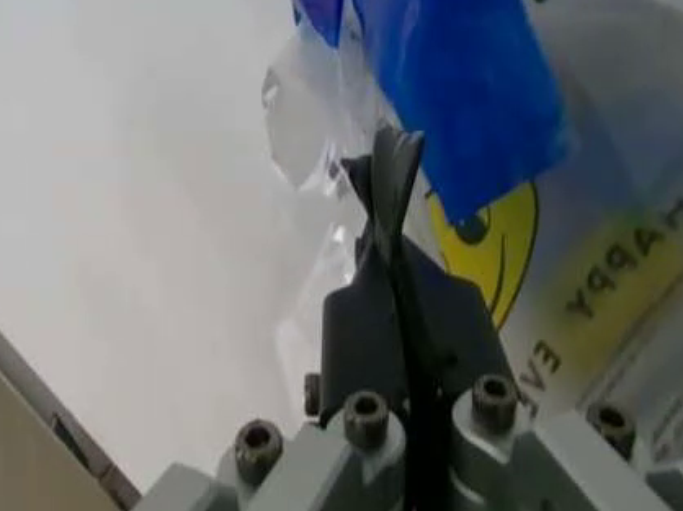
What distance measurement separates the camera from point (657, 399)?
32.3cm

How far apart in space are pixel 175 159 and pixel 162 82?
60 millimetres

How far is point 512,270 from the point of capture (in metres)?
0.341

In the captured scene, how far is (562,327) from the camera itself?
33.5 cm

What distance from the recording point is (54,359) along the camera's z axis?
2.599ft

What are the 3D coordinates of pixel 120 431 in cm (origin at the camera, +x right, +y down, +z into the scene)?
(-33.4, 20.0, 78.9)

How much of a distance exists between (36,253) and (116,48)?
311mm

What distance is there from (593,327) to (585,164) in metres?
0.077

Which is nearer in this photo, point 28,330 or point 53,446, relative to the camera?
point 28,330

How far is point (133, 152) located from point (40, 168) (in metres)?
0.160

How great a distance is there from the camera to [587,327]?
33.1 cm

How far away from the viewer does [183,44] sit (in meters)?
0.473

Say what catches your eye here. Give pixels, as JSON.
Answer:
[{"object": "blue handle", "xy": [446, 51]}]

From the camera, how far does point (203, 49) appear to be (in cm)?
46.7

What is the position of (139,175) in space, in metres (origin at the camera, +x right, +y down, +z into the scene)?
(-0.215, -0.064, 0.562)

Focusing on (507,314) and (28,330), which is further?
(28,330)

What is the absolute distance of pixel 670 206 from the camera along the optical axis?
1.009 feet

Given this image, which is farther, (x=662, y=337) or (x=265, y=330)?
(x=265, y=330)
